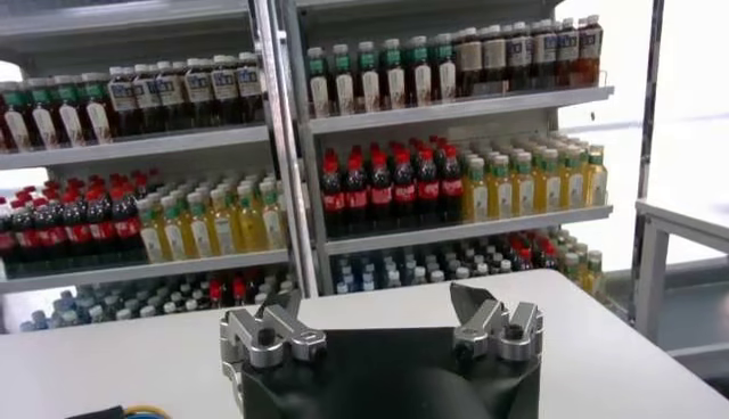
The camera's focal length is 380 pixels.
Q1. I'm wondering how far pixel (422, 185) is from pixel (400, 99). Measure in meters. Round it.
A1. Somewhere around 0.25 m.

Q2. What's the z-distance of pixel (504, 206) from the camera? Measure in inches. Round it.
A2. Depth: 45 in.

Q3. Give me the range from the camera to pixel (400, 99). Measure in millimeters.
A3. Maybe 1085 mm.

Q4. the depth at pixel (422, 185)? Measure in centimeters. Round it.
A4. Maybe 111 cm.

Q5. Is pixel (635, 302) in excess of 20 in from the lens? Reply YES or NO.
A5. YES

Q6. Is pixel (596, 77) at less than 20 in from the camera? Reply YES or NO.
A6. NO

